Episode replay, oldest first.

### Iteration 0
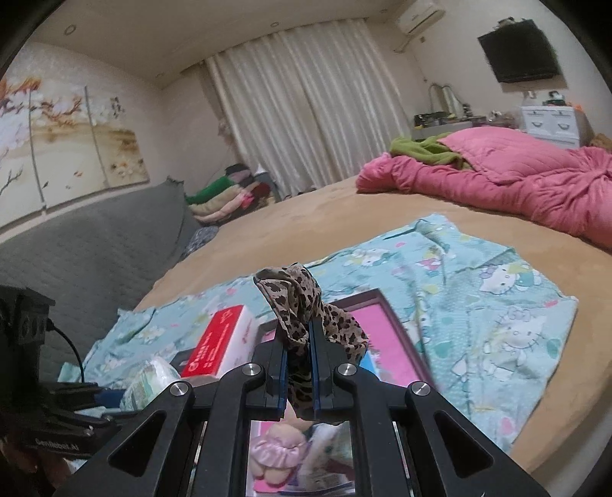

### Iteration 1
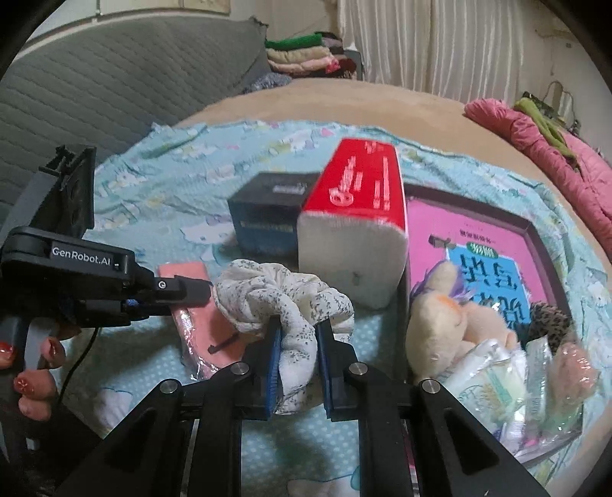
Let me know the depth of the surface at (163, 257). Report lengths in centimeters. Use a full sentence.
The range from the camera to the surface at (163, 257) is 23.5 centimetres.
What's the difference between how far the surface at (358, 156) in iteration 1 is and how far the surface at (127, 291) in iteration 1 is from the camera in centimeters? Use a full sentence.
Taking the surface at (127, 291) in iteration 1 as the reference, the surface at (358, 156) in iteration 1 is farther away by 10.7 centimetres.
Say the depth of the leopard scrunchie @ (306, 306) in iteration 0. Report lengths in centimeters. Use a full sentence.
From where the picture was taken, the leopard scrunchie @ (306, 306) in iteration 0 is about 11.6 centimetres away.
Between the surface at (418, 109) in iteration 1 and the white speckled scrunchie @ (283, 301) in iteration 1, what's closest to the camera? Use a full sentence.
The surface at (418, 109) in iteration 1 and the white speckled scrunchie @ (283, 301) in iteration 1 differ in depth, and the closer of them is the white speckled scrunchie @ (283, 301) in iteration 1.
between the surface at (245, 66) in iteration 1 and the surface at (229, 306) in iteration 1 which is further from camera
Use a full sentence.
Between the surface at (245, 66) in iteration 1 and the surface at (229, 306) in iteration 1, the object deeper in the scene is the surface at (245, 66) in iteration 1.
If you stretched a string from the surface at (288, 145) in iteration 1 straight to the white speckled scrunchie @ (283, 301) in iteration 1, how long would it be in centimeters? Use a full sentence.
In the real scene, the surface at (288, 145) in iteration 1 and the white speckled scrunchie @ (283, 301) in iteration 1 are separated by 40.6 centimetres, point to point.
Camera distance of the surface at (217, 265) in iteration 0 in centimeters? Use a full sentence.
By my estimate, the surface at (217, 265) in iteration 0 is 94.7 centimetres from the camera.
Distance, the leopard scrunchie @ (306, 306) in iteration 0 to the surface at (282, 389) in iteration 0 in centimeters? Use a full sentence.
The actual distance between the leopard scrunchie @ (306, 306) in iteration 0 and the surface at (282, 389) in iteration 0 is close to 4.8 centimetres.
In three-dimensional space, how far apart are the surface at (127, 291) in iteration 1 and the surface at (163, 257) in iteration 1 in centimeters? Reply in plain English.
Straight-line distance, the surface at (127, 291) in iteration 1 to the surface at (163, 257) in iteration 1: 14.6 centimetres.
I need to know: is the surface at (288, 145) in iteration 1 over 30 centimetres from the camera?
yes
